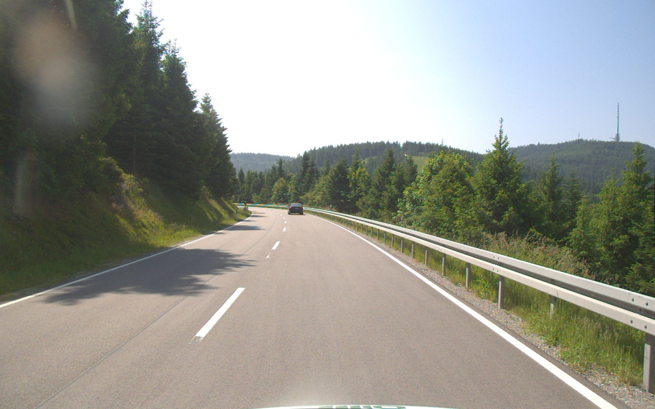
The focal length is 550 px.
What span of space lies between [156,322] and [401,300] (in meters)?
3.80

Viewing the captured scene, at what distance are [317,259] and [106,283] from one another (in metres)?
5.75

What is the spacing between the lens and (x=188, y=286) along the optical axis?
10.3 meters

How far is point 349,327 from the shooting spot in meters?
6.90

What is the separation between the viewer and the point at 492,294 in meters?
9.66

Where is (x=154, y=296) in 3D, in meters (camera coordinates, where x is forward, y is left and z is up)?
(9.24, 3.00, -1.53)

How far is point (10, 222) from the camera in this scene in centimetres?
1536

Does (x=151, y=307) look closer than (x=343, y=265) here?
Yes

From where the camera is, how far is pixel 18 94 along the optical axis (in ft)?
56.9

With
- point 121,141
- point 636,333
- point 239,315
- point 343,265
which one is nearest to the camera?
point 636,333

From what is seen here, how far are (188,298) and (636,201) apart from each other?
121ft

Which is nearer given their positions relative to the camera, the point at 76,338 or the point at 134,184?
the point at 76,338

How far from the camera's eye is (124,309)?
814 cm

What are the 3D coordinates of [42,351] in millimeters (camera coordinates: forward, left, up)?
(5804, 3064, -1515)

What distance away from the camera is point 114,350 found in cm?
579

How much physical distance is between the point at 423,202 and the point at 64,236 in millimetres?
26870

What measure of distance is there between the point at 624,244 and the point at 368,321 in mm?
28124

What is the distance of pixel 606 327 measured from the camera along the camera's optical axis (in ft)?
19.1

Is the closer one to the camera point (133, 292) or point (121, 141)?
point (133, 292)

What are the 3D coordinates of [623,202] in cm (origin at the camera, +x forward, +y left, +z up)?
(3142, -1660, -10)

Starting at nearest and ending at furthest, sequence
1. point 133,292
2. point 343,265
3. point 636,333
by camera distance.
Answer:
point 636,333
point 133,292
point 343,265

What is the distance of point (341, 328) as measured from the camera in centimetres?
684

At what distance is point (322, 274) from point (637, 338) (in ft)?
24.1
